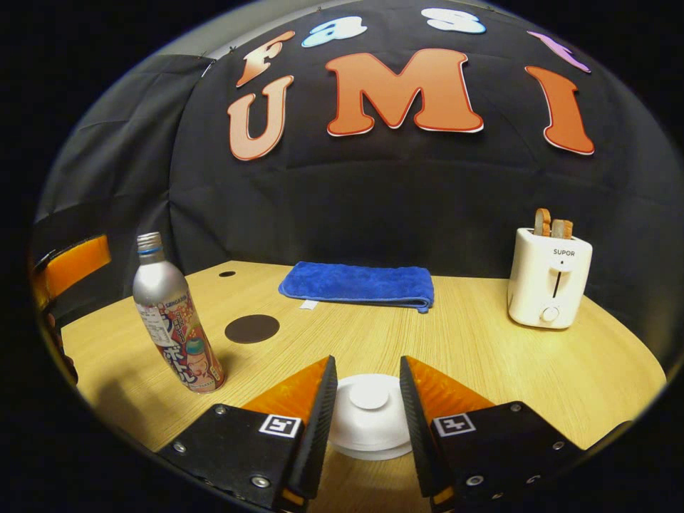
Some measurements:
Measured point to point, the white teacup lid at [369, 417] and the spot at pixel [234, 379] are 18.9 centimeters apart.
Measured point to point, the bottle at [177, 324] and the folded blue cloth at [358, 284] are 35.6 centimeters apart.
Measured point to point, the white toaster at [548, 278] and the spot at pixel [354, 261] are 44.7 centimeters apart.
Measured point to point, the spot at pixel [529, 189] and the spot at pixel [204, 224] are 106.2 centimeters apart.
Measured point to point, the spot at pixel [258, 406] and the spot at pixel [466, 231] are 50.0 centimeters apart.
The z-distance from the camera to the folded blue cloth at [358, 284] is 46.1 centimeters.
